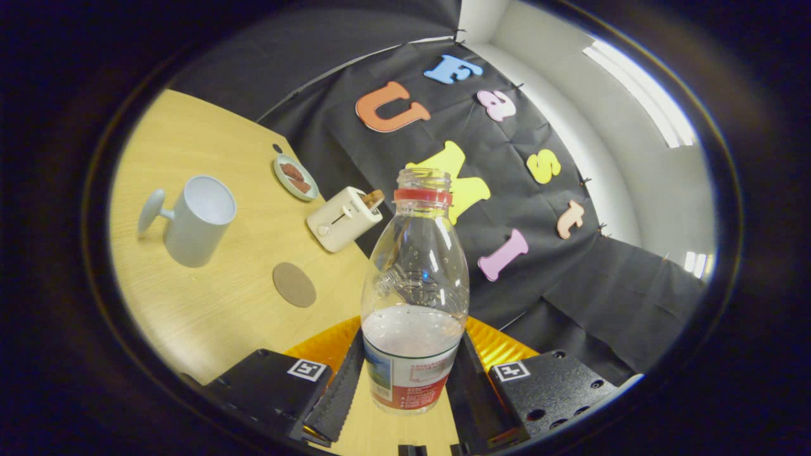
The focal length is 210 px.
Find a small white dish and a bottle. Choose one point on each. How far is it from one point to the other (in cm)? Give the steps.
Small white dish: pixel (282, 159), depth ~ 59.2 cm
Bottle: pixel (415, 298), depth ~ 9.4 cm
Gap across the image ~ 57.5 cm
Depth gap = 59.2 - 9.4 = 49.8 cm
Distance = sqrt(gap across the image**2 + depth gap**2) = sqrt(57.5**2 + 49.8**2) = 76.1 cm
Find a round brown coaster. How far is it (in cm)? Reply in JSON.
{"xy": [291, 280], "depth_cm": 33.8}
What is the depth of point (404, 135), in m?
0.82
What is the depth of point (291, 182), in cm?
56.7
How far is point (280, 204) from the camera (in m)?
0.47
